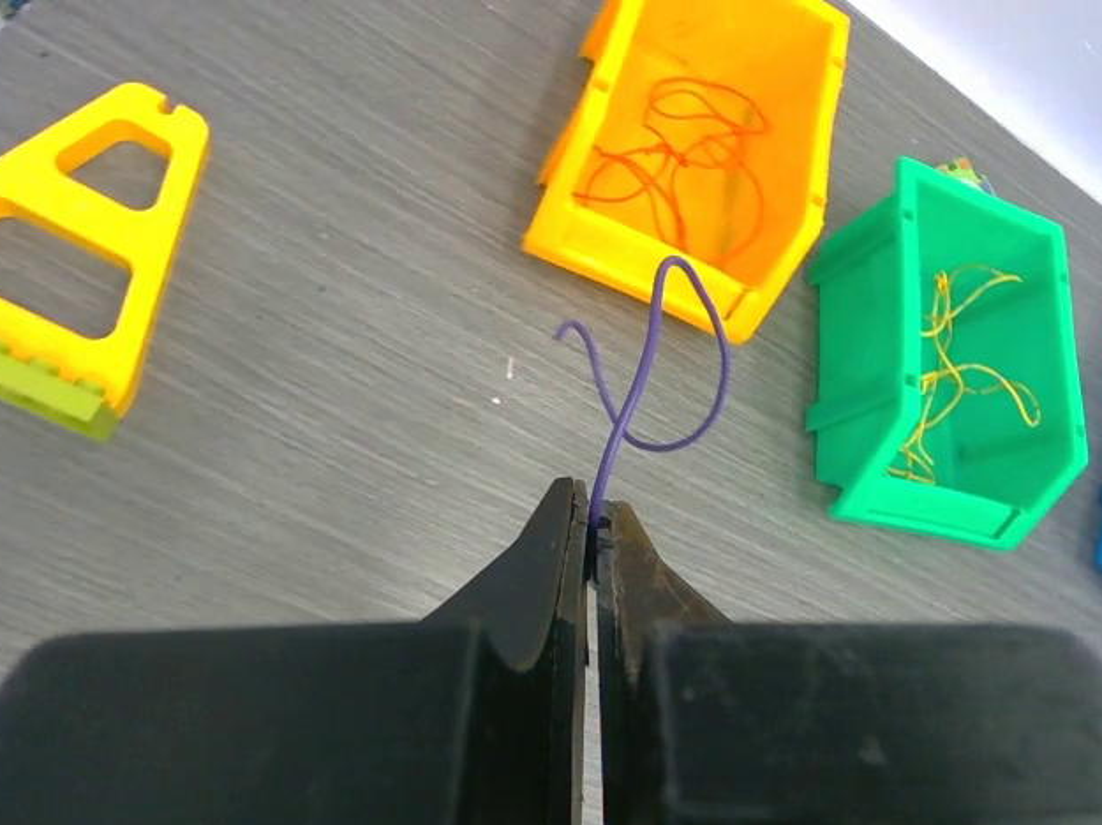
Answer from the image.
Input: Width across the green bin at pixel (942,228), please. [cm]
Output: 13.2 centimeters
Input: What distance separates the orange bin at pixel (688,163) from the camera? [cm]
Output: 42.3 centimeters
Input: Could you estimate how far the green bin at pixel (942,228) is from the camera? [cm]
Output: 42.6 centimeters
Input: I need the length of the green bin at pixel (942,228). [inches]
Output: 7.4 inches
